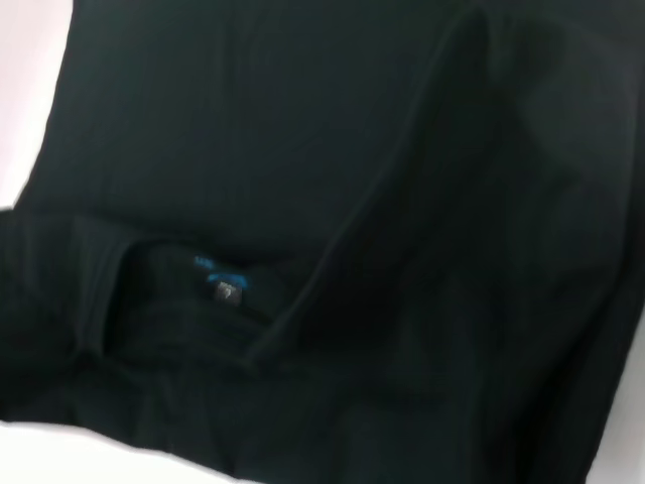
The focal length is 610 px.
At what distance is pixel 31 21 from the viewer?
0.653 meters

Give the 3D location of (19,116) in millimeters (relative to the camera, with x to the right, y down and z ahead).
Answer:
(-310, -128, 619)

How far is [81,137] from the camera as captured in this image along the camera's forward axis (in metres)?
0.504

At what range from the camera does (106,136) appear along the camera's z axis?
0.486 metres

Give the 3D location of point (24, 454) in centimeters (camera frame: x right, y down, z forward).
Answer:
(-22.9, 15.8, 46.3)

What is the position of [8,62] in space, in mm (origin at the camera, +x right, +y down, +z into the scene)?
(-348, -198, 669)

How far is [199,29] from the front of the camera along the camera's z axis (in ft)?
1.438

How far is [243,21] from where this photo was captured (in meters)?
0.415

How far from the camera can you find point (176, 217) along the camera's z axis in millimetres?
419

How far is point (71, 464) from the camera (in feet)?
1.387

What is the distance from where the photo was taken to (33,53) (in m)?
0.630

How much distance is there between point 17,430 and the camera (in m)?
0.479

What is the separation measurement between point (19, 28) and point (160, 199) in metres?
0.380
